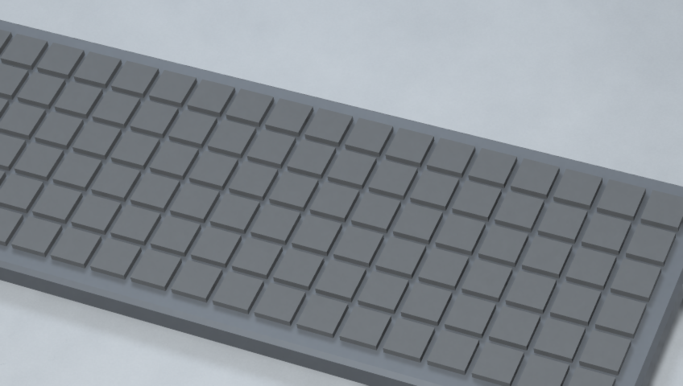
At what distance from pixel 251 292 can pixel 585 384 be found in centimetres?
14.4

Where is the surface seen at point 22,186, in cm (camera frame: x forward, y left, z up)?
(100.3, 13.8, 0.3)

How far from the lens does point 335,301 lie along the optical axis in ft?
3.096

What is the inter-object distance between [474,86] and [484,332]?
0.485 ft

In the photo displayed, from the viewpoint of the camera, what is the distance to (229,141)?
1006 millimetres

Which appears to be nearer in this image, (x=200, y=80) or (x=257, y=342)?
(x=257, y=342)

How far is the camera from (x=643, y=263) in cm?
93.9

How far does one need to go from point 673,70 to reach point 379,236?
0.163 meters

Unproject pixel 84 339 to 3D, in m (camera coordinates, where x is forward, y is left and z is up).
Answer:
(0.967, 0.107, -0.061)

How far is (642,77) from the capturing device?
1027 mm

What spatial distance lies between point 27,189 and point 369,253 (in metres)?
0.155

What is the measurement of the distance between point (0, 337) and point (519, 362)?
22.1 centimetres

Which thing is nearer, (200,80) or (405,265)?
(405,265)

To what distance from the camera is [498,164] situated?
98.1cm

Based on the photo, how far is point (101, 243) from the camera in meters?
0.981

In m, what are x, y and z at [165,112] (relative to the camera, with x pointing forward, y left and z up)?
(1.022, 0.077, 0.036)

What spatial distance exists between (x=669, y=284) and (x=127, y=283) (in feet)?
0.733

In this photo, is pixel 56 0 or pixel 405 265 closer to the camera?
pixel 405 265

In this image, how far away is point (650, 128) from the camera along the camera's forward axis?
1.008m

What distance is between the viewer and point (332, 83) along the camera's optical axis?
1.045 m

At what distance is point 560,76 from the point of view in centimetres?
103.3
